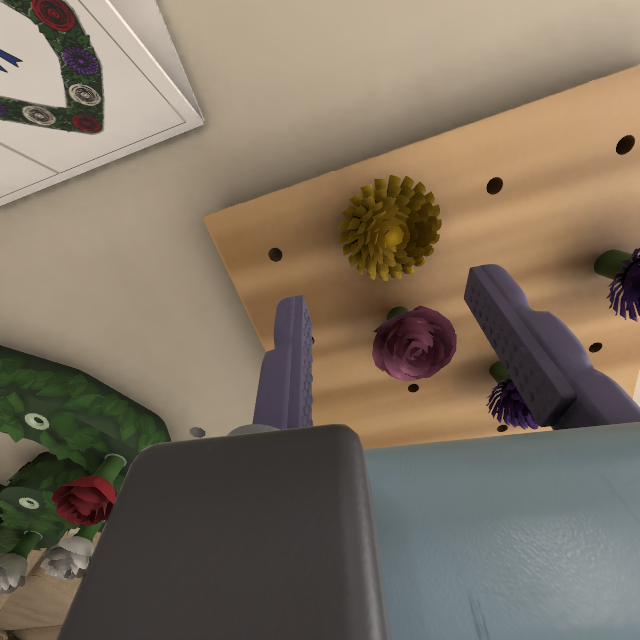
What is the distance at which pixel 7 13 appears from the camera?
116 mm

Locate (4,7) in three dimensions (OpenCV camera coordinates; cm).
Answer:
(-12.5, -12.4, 11.4)

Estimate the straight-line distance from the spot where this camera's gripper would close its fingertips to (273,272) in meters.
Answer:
0.093

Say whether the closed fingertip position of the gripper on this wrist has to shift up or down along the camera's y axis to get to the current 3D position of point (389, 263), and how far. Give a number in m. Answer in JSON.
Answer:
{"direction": "up", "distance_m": 0.025}

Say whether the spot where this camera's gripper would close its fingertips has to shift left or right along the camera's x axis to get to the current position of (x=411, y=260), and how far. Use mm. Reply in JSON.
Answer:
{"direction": "right", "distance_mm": 53}

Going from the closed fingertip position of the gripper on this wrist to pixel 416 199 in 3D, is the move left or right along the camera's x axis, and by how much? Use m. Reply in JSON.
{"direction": "right", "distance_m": 0.053}

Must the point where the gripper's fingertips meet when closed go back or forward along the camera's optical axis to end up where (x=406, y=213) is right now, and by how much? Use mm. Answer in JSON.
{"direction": "forward", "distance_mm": 23}

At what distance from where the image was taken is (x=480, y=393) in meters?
0.250

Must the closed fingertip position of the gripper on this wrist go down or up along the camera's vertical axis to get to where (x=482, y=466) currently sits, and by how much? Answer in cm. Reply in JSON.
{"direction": "down", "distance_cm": 2.9}

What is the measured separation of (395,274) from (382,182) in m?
0.048

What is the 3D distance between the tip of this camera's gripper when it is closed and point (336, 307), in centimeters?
9.7

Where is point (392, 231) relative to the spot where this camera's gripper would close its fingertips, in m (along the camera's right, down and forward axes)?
(0.041, -0.039, 0.024)

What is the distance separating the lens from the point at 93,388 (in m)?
0.291

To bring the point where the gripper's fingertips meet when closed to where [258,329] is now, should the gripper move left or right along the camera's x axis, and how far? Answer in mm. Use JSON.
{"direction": "left", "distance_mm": 44}

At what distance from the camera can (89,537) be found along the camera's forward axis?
1.040 feet

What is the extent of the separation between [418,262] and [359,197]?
0.154 feet

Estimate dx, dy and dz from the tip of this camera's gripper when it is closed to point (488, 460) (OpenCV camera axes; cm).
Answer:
(3.3, 2.9, -7.0)

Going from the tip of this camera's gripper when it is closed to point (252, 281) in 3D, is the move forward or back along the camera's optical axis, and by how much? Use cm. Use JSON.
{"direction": "forward", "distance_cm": 8.7}

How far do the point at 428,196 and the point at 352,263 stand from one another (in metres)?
0.051

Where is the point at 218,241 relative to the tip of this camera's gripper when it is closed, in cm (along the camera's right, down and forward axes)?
(-6.4, -4.8, 7.4)
